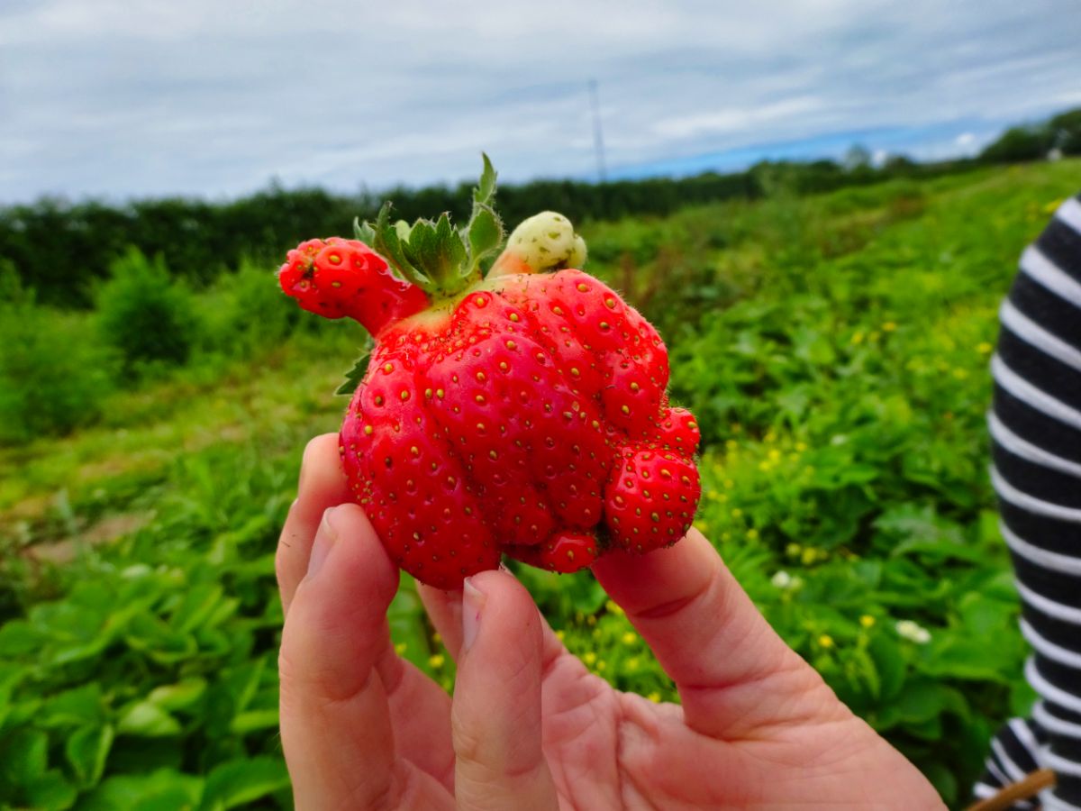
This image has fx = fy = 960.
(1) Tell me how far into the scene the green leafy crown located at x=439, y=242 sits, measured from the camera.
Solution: 0.155 meters
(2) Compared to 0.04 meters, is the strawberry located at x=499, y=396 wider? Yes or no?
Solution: yes
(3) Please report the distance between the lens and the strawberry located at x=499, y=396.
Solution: 0.149 meters
